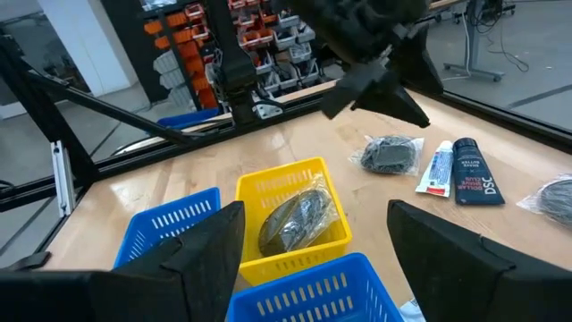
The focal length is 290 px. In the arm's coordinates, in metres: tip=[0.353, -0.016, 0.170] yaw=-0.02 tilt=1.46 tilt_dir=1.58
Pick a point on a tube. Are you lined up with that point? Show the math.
Tube: pixel (477, 191)
Where the gripper would land if lowered straight down: below the picture
Offset right in the picture ≈ 0.166 m
Offset up in the picture ≈ 0.184 m
Picture right, in the arm's axes = (cos(yaw), sin(yaw)) = (cos(-0.02), sin(-0.02)) = (1.000, -0.020)
Picture up, in the arm's axes = (-sin(yaw), cos(yaw)) = (0.020, 1.000)
Move = offset right × picture right + offset up × picture up = 0.166 × (1.000, -0.020) + 0.184 × (0.020, 1.000) = (0.170, 0.181) m
Goal = tip + move = (0.353, -0.016) + (0.170, 0.181) = (0.523, 0.165) m
Length of the move = √(0.170² + 0.181²) = 0.248 m
Lined up (within 0.02 m)? 0.248 ≥ 0.02, so no
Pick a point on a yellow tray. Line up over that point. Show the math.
Yellow tray: pixel (266, 187)
Where the gripper would land if lowered straight down: below the picture
Offset right in the picture ≈ -0.073 m
Offset up in the picture ≈ 0.237 m
Picture right, in the arm's axes = (cos(yaw), sin(yaw)) = (cos(-0.02), sin(-0.02)) = (1.000, -0.020)
Picture up, in the arm's axes = (-sin(yaw), cos(yaw)) = (0.020, 1.000)
Move = offset right × picture right + offset up × picture up = -0.073 × (1.000, -0.020) + 0.237 × (0.020, 1.000) = (-0.068, 0.238) m
Goal = tip + move = (0.353, -0.016) + (-0.068, 0.238) = (0.285, 0.222) m
Length of the move = √((-0.068)² + 0.238²) = 0.248 m
Already lined up (within 0.02 m)? 0.248 ≥ 0.02, so no
